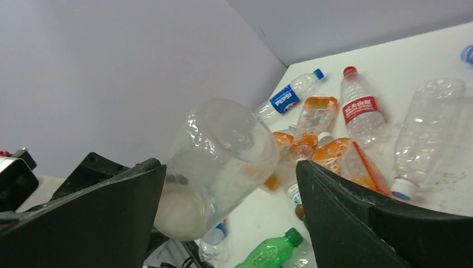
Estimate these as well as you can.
If this image were rotated a full 360 degrees, on which side of the cap at pixel [404, 188] would the green bottle at pixel [271, 253] be, left or right?
Left.

In a mirrored, selfie-style preview of this shot, which way from the green bottle at pixel [271, 253] is the cap at pixel [404, 188]: left or right?
Left.

Treating the picture as a map oriented with south at the top, which is further south: the green bottle at pixel [271, 253] or the cap at pixel [404, 188]?
The cap.

Suppose the gripper picks items starting from the bottom of the frame and working up. Which of the green bottle at pixel [271, 253] or the cap at pixel [404, 188] does it pick second?
The cap.

